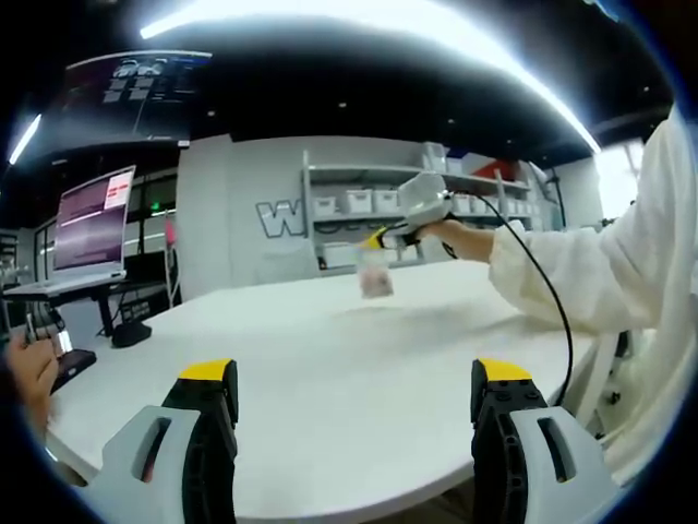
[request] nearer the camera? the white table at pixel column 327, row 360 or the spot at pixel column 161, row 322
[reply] the white table at pixel column 327, row 360
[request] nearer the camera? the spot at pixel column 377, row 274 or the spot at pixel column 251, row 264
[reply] the spot at pixel column 377, row 274
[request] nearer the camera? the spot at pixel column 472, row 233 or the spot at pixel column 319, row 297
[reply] the spot at pixel column 472, row 233
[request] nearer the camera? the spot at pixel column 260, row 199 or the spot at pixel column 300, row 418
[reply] the spot at pixel column 300, row 418
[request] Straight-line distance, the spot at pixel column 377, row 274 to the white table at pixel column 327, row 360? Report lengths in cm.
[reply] roughly 23.8 cm
